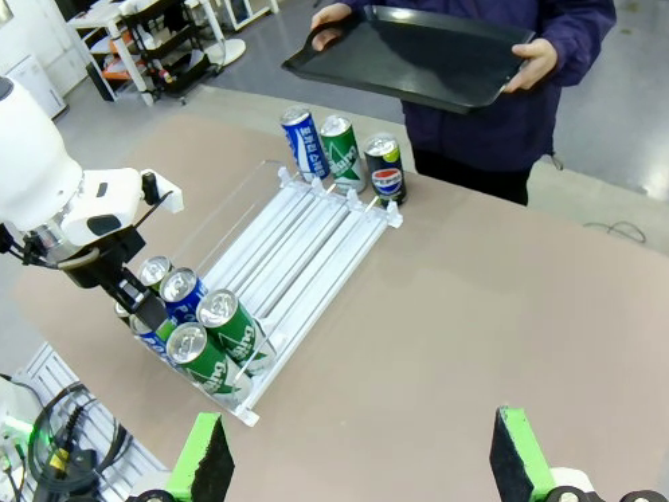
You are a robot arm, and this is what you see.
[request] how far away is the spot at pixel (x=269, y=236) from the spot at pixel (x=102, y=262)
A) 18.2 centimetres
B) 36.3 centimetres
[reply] B
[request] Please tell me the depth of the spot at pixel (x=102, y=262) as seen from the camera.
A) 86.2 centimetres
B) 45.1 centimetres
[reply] B
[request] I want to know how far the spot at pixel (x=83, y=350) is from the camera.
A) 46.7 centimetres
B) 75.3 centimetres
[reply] B
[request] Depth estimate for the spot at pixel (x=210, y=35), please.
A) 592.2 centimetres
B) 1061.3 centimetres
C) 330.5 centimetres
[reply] C
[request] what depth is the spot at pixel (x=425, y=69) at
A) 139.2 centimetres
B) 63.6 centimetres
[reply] B
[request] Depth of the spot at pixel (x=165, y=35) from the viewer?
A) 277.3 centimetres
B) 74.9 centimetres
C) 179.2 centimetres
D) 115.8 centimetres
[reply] A
